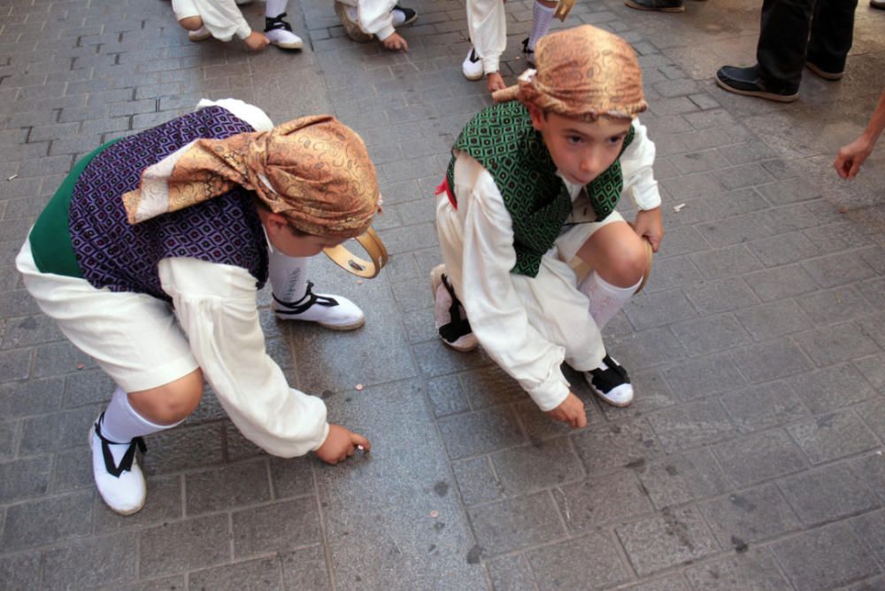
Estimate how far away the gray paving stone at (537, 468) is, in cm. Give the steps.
Edge pixels: (496, 475), (577, 456)
True size ≈ 27.4 cm
Apparent size = √((577 − 496)² + (475 − 456)²) = 83 px
Focal length ≈ 660 px
Depth = focal length × true size ÷ apparent size = 660 × 27.4 ÷ 83 = 217.9 cm
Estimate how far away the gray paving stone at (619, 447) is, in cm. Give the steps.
Edge pixels: (574, 447), (656, 436)
True size ≈ 28.1 cm
Apparent size = √((656 − 574)² + (447 − 436)²) = 83 px
Depth = focal length × true size ÷ apparent size = 660 × 28.1 ÷ 83 = 223.4 cm
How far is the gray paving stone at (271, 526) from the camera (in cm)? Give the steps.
Edge pixels: (232, 537), (319, 519)
True size ≈ 27.3 cm
Apparent size = √((319 − 232)² + (537 − 519)²) = 89 px
Depth = focal length × true size ÷ apparent size = 660 × 27.3 ÷ 89 = 202.4 cm
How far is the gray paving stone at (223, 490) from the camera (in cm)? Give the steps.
Edge pixels: (186, 495), (269, 480)
True size ≈ 27.3 cm
Apparent size = √((269 − 186)² + (495 − 480)²) = 84 px
Depth = focal length × true size ÷ apparent size = 660 × 27.3 ÷ 84 = 214.5 cm
